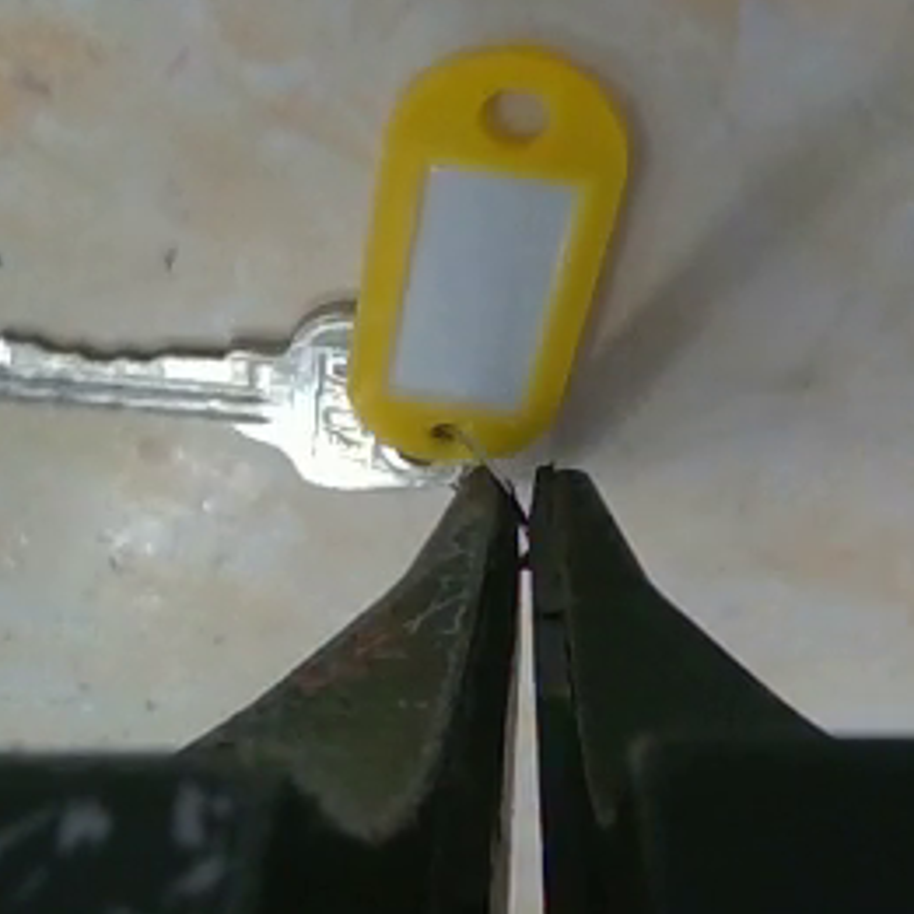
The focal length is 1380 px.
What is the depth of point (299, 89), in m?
0.120
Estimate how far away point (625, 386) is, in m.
0.146
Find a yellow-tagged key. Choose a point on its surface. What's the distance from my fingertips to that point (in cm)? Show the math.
Where the fingertips would meet: pixel (536, 489), depth ~ 14.9 cm
Yellow-tagged key: pixel (506, 141), depth ~ 12.1 cm
Ahead = object depth - fingertip depth = 12.1 - 14.9 = -2.8 cm
Right of the fingertips ~ -0.2 cm
Down from the fingertips ~ -3.4 cm
Distance = sqrt(ahead**2 + right**2 + down**2) = sqrt((-2.8)**2 + (-0.2)**2 + (-3.4)**2) = 4.4 cm
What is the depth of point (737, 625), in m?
0.176
